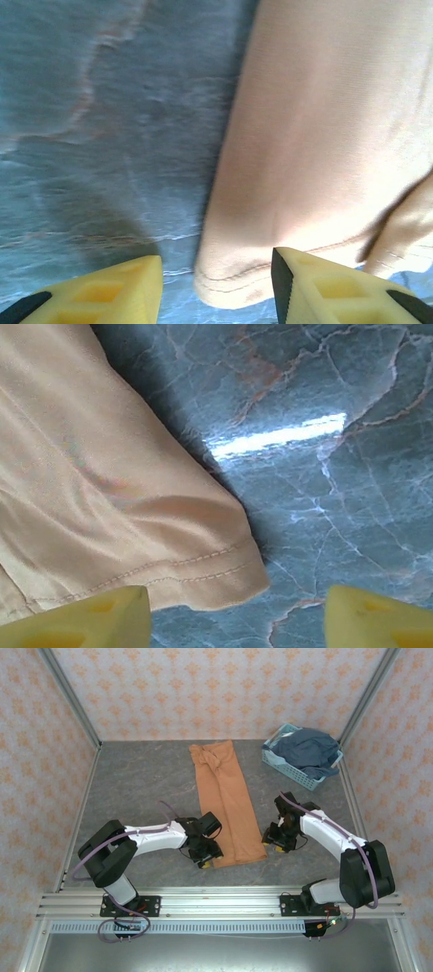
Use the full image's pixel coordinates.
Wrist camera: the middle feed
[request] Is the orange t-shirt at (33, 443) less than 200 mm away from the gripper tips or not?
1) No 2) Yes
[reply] 2) Yes
